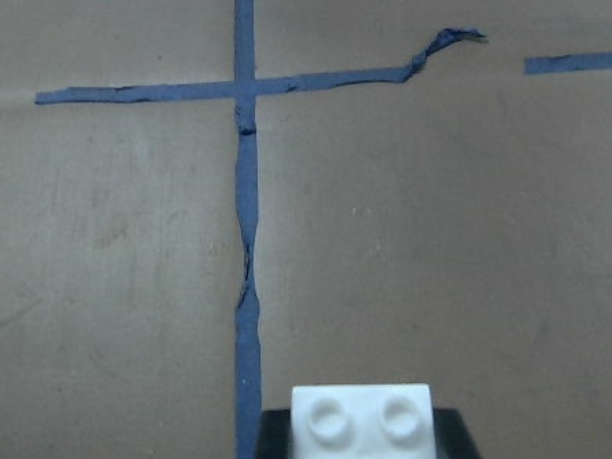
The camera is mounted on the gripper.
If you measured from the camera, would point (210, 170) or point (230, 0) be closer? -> point (210, 170)
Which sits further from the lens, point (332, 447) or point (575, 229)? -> point (575, 229)
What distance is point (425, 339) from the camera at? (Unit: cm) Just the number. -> 24.8
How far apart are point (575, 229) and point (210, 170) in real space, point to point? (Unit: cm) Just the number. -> 15.9
